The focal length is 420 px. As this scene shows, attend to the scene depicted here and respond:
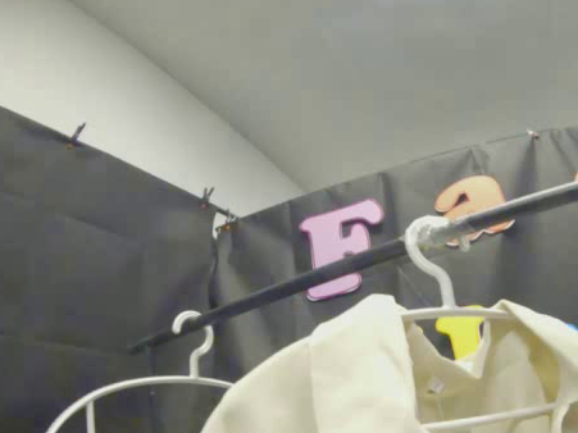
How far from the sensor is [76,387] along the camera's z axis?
2.699ft

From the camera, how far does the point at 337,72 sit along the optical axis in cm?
245.3

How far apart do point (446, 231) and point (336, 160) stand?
9.373 feet

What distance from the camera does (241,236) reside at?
154.1 cm

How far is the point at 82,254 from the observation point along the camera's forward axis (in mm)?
1082

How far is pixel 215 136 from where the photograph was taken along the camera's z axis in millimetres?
2594

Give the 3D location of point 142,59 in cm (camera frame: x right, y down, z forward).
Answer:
(-94.8, -113.9, 227.9)

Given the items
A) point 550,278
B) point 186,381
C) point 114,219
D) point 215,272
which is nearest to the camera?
point 186,381

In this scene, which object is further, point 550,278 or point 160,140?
point 160,140

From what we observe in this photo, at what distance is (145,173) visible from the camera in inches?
58.42

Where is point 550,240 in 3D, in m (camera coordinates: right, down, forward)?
(0.665, 0.040, 0.904)

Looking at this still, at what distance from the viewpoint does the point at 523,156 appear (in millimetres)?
1124

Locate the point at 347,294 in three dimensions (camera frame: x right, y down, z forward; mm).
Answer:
(162, 244, 1112)

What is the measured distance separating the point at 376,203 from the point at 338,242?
199 mm

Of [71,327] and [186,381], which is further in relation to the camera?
[71,327]

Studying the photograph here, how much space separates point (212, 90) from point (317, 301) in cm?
205.7

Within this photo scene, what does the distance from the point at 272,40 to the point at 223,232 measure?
1439 millimetres

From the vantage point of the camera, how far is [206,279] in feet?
4.699

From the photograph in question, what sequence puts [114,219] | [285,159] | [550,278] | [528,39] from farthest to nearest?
[285,159], [528,39], [114,219], [550,278]

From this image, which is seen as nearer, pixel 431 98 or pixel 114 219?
pixel 114 219

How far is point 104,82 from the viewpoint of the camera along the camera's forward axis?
191.8 centimetres

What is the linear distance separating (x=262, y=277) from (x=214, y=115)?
1.718 meters

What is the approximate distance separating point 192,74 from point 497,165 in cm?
207.6
